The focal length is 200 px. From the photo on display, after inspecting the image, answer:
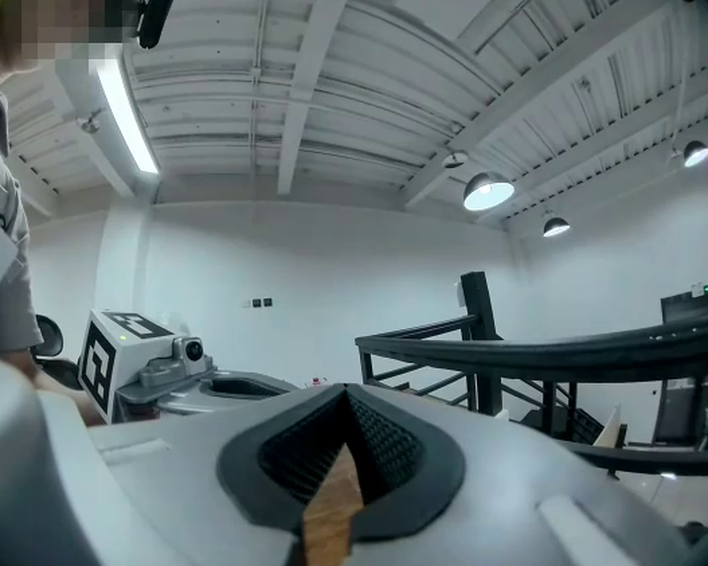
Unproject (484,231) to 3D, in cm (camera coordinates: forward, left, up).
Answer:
(398.2, -285.7, 111.7)

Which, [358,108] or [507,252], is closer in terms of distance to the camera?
[358,108]

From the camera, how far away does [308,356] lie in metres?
2.240

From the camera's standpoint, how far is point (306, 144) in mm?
2029

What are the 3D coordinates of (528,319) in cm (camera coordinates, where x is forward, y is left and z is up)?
(420.7, -439.7, -91.0)

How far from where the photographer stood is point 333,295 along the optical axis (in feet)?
8.137

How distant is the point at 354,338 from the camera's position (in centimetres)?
247.7

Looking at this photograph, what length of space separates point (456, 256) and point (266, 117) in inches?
136.30

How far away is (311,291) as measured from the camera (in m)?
2.389

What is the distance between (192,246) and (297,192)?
1467 mm

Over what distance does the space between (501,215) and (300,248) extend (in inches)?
195.41

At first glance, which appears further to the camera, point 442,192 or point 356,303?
point 442,192

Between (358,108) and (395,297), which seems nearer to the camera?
(358,108)

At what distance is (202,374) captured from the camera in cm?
15.0

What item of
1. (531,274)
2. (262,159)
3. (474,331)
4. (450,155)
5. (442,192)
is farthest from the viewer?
(531,274)

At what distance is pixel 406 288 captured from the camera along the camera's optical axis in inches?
113.63

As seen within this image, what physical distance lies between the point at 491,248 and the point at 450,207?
4.444 feet

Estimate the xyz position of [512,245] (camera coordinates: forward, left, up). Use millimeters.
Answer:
(4563, -4170, 987)

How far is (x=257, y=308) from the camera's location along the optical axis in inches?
84.10

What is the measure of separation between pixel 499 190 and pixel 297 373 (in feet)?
9.370

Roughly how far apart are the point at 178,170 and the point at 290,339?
99.51 inches

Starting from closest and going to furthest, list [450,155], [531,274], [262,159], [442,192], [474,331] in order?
[474,331] < [450,155] < [262,159] < [442,192] < [531,274]

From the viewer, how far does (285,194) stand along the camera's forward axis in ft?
7.923
